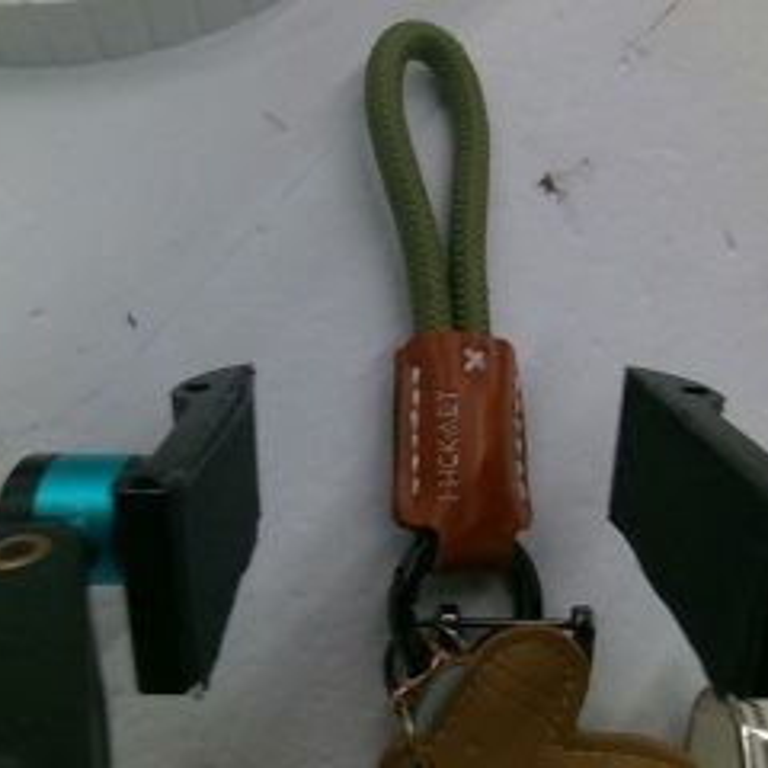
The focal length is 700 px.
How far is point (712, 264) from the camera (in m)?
0.141
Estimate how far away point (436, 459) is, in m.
0.113
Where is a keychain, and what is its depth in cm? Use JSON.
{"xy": [491, 692], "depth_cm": 10.3}
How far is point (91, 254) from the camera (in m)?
0.130
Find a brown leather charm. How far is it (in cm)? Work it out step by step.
Location: (462, 500)
Endpoints: (462, 334), (462, 568)
Apparent span = 568 - 334 = 234 px
Physical span ≈ 3.8 cm
Depth = focal length · physical span / apparent span = 700 · 3.8 / 234 = 11.4 cm
